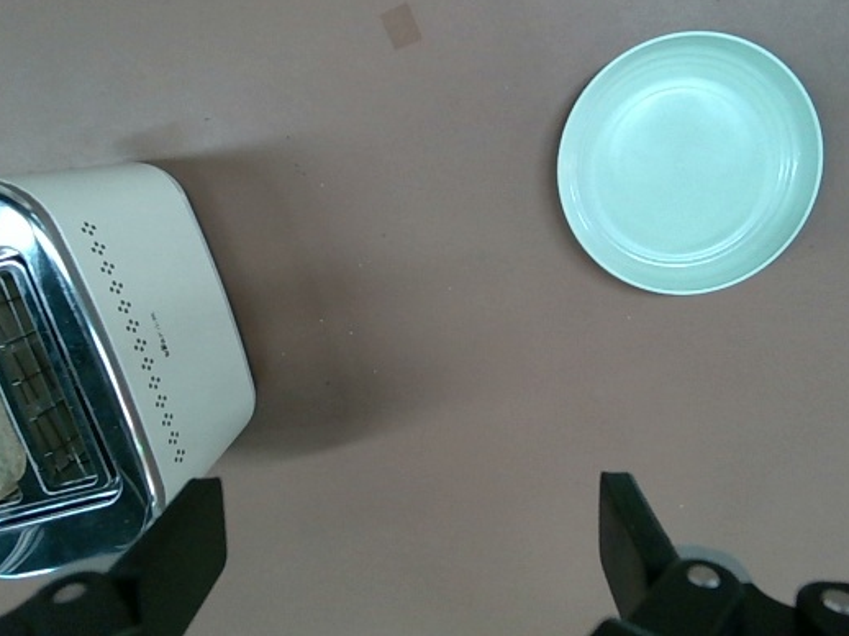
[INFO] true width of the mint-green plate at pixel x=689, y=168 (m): 0.200
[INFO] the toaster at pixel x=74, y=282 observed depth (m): 0.365
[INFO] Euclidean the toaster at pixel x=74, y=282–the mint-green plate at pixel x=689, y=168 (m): 0.434
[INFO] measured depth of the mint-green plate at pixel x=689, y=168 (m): 0.498
